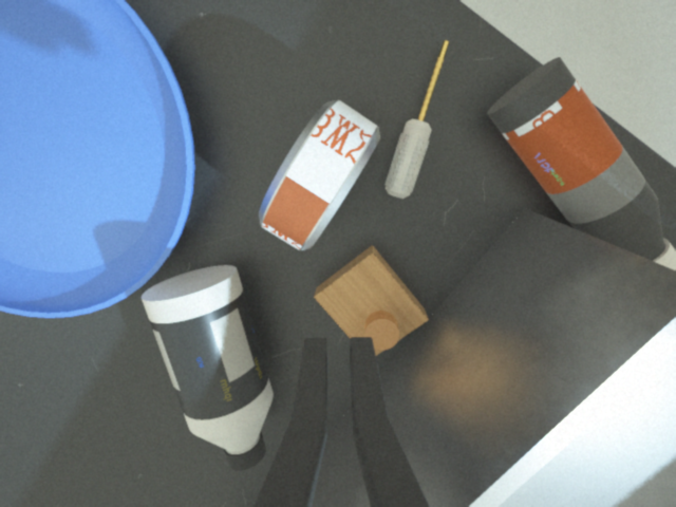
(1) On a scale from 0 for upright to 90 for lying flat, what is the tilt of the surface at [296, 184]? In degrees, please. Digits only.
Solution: 85
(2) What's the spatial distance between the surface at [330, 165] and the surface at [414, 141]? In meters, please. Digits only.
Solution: 0.082
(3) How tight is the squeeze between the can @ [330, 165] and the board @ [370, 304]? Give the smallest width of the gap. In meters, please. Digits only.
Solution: 0.035
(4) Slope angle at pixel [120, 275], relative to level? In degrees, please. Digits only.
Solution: 28
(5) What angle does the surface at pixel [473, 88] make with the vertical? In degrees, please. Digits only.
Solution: 90
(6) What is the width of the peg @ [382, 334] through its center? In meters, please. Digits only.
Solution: 0.024
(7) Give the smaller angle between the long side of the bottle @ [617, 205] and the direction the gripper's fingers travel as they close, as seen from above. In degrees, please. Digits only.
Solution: 49
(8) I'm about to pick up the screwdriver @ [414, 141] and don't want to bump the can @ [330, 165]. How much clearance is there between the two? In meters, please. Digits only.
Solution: 0.018
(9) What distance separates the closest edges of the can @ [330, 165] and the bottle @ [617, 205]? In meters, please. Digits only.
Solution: 0.068
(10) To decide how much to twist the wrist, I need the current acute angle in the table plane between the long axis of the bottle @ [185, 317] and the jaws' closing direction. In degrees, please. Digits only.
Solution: 79
